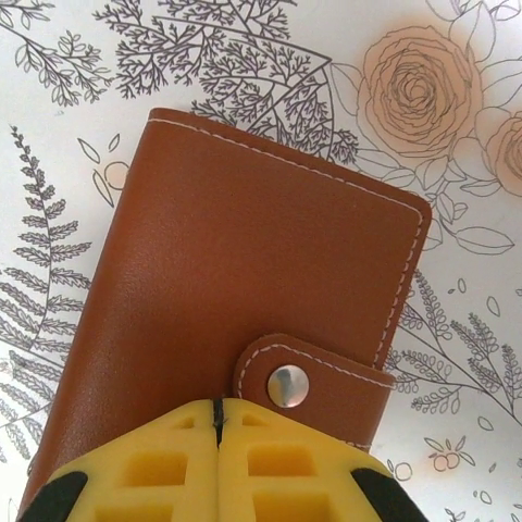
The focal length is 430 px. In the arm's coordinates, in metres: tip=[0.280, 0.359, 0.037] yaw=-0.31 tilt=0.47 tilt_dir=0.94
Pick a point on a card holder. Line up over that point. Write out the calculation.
Card holder: at (256, 258)
Where the gripper would land: (202, 391)
Gap right in the picture ≈ 0.010 m
Gap up in the picture ≈ 0.036 m
Picture right, in the arm's axes = (cos(yaw), sin(yaw)) = (cos(-0.31), sin(-0.31)) = (0.952, -0.305)
Picture up, in the arm's axes = (-sin(yaw), cos(yaw)) = (0.305, 0.952)
Move = gap right × picture right + gap up × picture up = 0.010 × (0.952, -0.305) + 0.036 × (0.305, 0.952) = (0.020, 0.031) m
New position = tip + move = (0.280, 0.359) + (0.020, 0.031) = (0.300, 0.390) m
Length of the move = √(0.020² + 0.031²) = 0.037 m
Lined up to begin with (within 0.02 m)? 0.037 ≥ 0.02, so no
